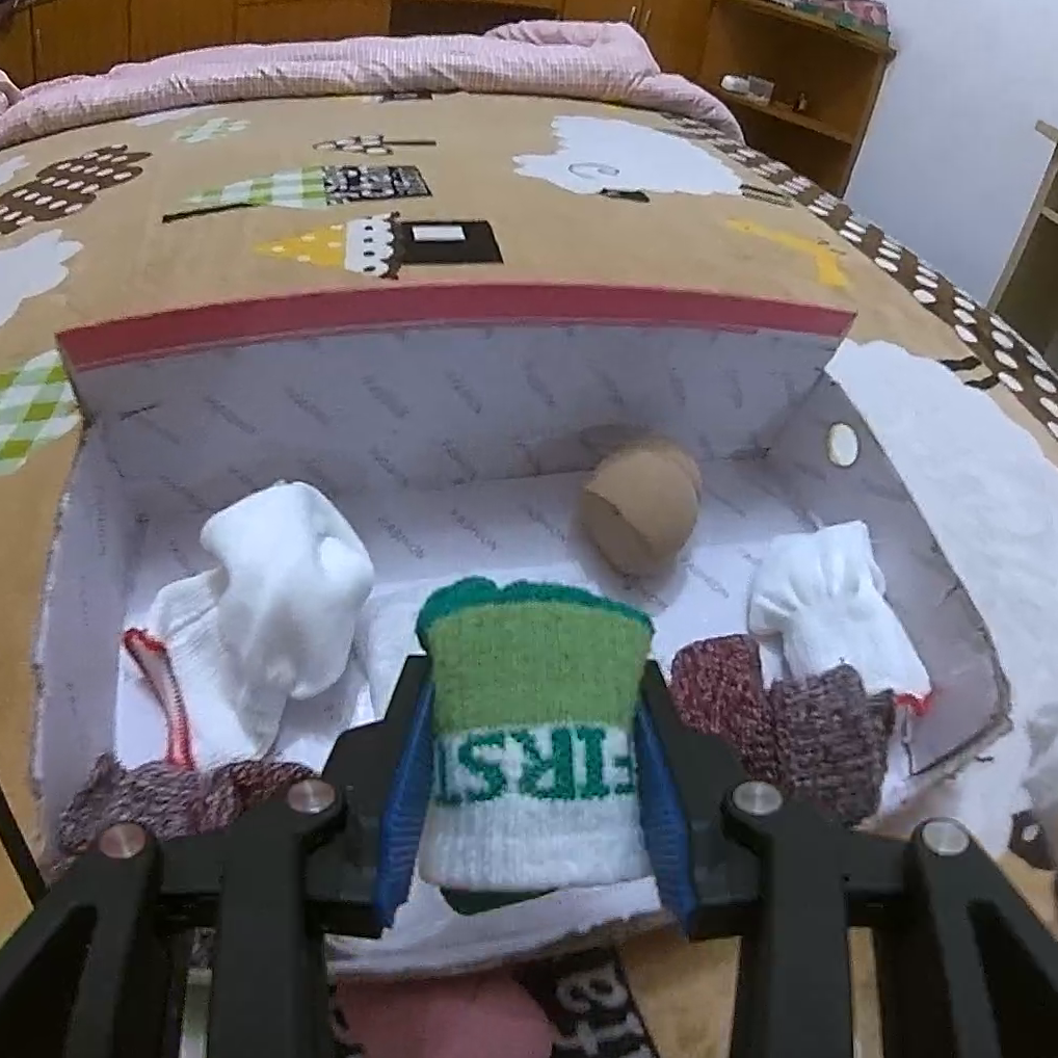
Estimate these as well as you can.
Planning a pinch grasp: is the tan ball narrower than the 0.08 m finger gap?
Yes
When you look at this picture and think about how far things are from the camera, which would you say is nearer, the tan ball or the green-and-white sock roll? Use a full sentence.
Of the tan ball and the green-and-white sock roll, the camera is closer to the green-and-white sock roll.
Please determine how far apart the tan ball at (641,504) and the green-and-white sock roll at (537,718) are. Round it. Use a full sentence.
The segment joining the tan ball and the green-and-white sock roll has a length of 0.12 m.
